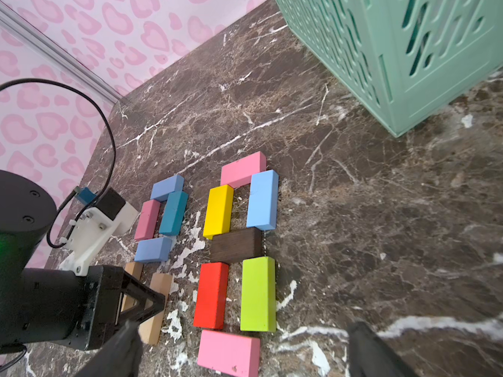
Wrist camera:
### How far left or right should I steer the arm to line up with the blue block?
Left by 4.9 inches

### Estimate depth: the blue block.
15.7 inches

